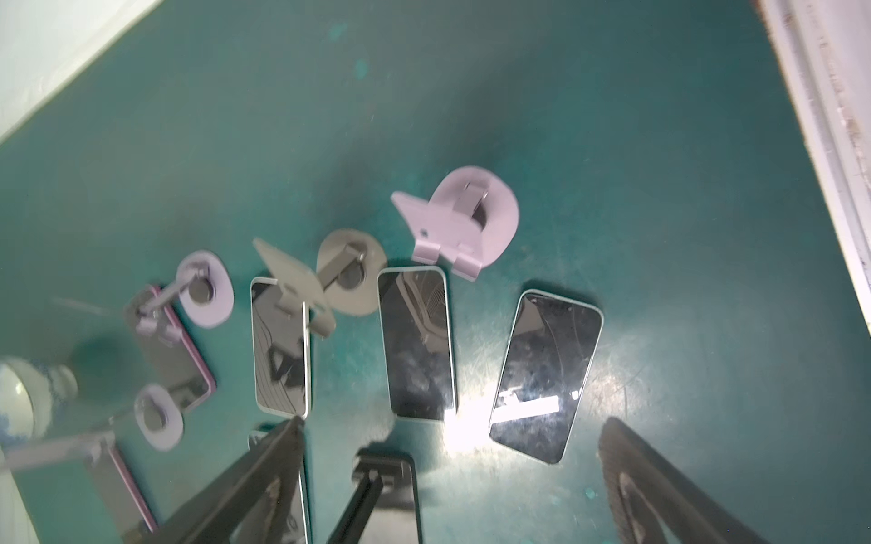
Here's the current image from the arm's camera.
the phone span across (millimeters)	72
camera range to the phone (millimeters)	281
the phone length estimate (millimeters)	149
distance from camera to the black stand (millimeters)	314
